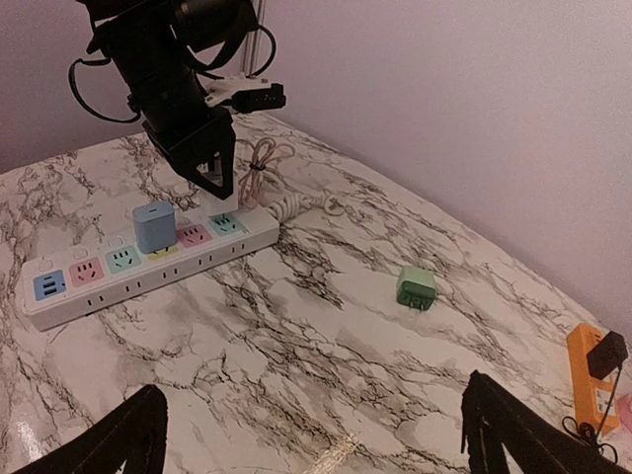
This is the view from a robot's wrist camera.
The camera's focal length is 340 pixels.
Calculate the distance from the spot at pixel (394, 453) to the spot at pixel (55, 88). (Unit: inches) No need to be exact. roughly 30 in
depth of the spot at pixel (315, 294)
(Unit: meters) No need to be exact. roughly 0.37 m
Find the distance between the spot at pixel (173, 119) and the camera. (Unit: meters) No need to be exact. roughly 0.27 m
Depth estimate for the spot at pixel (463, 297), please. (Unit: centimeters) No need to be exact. roughly 40 cm
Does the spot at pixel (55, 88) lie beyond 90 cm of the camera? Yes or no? no
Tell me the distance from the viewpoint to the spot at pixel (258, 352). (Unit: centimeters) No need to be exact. roughly 30 cm
